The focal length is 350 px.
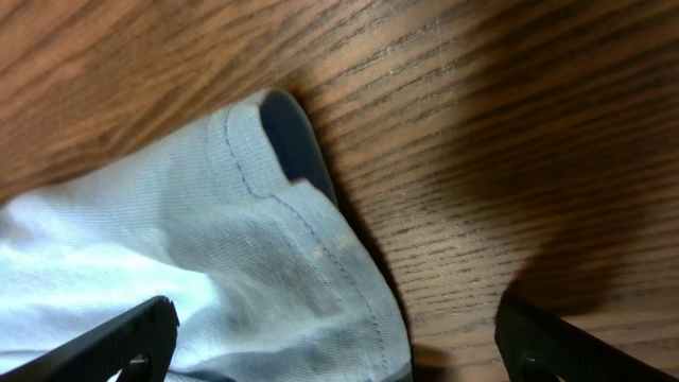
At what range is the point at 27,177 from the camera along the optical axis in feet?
0.43

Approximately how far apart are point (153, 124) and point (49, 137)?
0.155ft

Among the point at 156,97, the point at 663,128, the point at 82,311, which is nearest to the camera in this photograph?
the point at 663,128

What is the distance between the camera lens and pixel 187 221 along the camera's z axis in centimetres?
9.7

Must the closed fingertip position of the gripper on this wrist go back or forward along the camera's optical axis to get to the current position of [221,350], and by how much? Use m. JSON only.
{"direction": "forward", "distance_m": 0.032}

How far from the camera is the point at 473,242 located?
8.9 centimetres

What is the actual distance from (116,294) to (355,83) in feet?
0.41

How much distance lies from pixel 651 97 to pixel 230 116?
0.273 ft

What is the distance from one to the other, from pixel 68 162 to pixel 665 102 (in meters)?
0.17

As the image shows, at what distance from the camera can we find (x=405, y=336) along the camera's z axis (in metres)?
0.11

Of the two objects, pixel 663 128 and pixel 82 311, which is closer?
pixel 663 128

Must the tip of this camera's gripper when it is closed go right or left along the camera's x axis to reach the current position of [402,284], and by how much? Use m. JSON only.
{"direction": "right", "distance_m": 0.020}

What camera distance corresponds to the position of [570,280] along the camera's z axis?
0.282ft

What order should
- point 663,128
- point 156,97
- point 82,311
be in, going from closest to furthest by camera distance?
point 663,128
point 156,97
point 82,311

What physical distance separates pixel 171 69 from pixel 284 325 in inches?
3.31

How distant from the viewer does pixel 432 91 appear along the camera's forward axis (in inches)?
2.96

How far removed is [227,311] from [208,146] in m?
0.06

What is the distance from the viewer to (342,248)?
93 mm

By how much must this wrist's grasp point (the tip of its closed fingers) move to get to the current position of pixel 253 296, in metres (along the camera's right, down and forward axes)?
(-0.026, -0.001, 0.014)

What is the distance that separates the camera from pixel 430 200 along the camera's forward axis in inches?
3.43

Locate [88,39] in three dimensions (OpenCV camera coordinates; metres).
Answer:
(-0.069, -0.042, 0.094)

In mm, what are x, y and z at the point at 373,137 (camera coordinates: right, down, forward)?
(9, -13, 84)

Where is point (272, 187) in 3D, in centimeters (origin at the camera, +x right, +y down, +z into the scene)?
(-1.5, -0.1, 8.1)

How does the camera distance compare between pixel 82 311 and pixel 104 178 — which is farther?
pixel 82 311

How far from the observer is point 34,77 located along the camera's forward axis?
10.6cm

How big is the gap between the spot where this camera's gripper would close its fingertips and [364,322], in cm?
1.5

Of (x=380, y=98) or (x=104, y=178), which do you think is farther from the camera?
(x=104, y=178)
